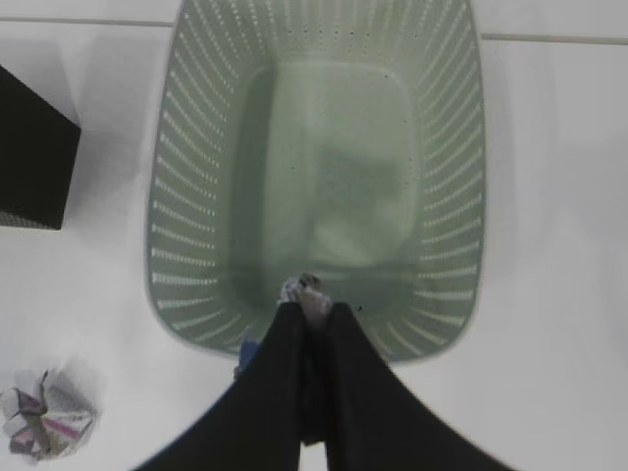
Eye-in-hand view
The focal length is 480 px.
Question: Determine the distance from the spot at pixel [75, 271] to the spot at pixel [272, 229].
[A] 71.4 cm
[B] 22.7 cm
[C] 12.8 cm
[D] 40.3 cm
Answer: C

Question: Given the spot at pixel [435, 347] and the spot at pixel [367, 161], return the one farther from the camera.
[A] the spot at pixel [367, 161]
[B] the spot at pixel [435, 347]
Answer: A

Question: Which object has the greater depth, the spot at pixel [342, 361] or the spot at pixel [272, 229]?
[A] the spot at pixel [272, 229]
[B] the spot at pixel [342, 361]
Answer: A

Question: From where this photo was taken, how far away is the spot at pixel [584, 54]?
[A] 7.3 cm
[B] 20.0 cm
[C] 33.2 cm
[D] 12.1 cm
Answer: C

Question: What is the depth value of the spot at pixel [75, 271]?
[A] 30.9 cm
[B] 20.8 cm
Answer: A

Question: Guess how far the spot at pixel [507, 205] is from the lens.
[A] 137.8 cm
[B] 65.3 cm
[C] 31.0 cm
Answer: C

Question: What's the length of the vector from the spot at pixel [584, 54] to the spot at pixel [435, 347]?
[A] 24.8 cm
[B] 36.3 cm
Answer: A

